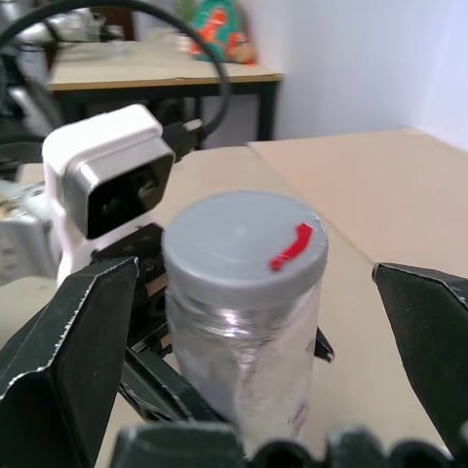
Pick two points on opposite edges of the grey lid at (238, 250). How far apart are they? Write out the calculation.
True size ≈ 4.7 cm
Endpoints: (163, 250), (327, 250)
Size in pixels = 327 - 163 = 164 px
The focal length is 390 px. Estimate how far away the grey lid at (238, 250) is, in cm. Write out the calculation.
Distance from the camera = focal length · true size / size in pixels = 390 · 4.7 / 164 = 11.2 cm
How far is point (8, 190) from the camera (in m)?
0.233
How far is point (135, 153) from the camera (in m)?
0.142
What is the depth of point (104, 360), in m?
0.075
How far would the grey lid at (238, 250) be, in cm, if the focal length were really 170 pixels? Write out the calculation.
Distance from the camera = focal length · true size / size in pixels = 170 · 4.7 / 164 = 4.9 cm
